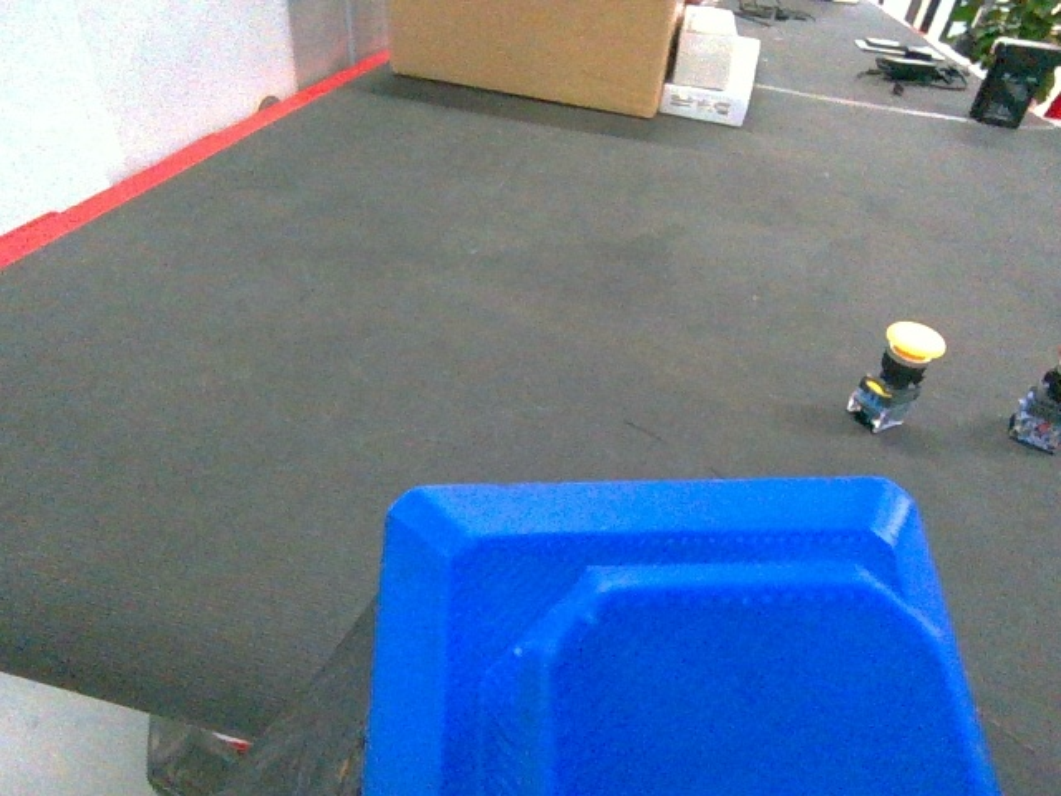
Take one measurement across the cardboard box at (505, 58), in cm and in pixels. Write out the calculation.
Actual size ≈ 45.7 cm
Edges: (392, 58), (667, 58)
Size in pixels = 667 - 392 = 275 px
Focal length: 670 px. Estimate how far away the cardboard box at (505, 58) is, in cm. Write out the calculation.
Depth = focal length * actual size / size in pixels = 670 * 45.7 / 275 = 111.3 cm
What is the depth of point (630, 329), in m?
0.595
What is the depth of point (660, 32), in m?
1.004
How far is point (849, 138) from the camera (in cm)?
113.0
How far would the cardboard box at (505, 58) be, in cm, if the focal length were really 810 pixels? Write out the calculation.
Depth = focal length * actual size / size in pixels = 810 * 45.7 / 275 = 134.6 cm
